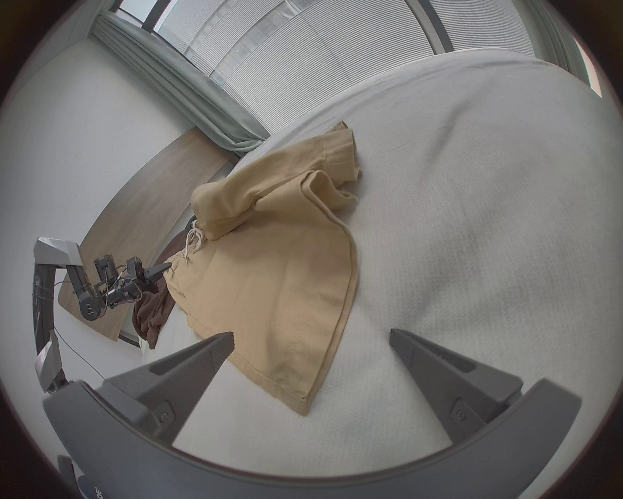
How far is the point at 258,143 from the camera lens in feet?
3.594

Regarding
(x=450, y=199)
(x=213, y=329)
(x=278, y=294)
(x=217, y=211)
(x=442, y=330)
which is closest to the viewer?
(x=442, y=330)

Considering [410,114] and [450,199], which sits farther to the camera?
[410,114]

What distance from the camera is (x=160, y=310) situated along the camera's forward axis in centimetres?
32.0

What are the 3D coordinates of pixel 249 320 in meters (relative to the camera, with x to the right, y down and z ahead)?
(-0.056, 0.063, 0.138)

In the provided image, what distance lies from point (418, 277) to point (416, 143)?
136mm

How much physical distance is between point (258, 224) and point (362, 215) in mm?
142

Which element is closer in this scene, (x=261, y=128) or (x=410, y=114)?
(x=410, y=114)

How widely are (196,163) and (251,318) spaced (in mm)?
1278

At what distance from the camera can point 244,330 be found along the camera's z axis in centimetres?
13.4

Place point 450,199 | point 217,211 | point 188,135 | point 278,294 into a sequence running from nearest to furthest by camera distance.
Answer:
1. point 450,199
2. point 278,294
3. point 217,211
4. point 188,135

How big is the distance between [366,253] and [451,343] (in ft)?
0.230

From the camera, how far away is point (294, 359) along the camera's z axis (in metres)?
0.095

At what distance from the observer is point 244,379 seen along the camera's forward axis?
4.11 inches

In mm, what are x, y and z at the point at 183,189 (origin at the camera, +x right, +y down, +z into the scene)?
(-809, -379, 865)

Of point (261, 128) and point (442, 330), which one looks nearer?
point (442, 330)

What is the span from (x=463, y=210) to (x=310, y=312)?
116 millimetres

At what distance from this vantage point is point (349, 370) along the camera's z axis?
0.073 metres

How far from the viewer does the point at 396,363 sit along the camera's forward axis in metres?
0.063

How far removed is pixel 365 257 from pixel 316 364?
0.235ft

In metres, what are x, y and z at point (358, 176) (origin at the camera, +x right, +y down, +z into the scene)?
(0.046, -0.071, 0.154)

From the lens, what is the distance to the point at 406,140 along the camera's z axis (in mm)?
140

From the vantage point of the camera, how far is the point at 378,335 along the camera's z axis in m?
0.076
